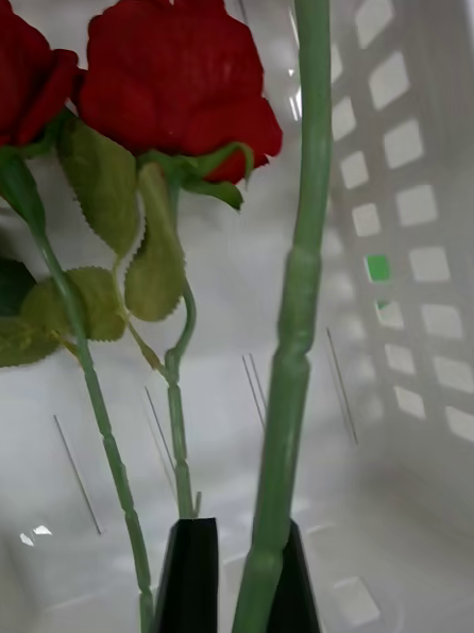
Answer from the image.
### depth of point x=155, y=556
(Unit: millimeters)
about 237 millimeters

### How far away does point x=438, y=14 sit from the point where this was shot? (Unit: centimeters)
about 14.1 centimeters

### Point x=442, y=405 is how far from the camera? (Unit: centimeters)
about 19.6 centimeters

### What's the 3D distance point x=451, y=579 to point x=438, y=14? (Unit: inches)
about 8.7 inches

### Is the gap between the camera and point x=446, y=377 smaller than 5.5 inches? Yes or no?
no

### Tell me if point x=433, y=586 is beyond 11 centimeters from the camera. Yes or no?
yes

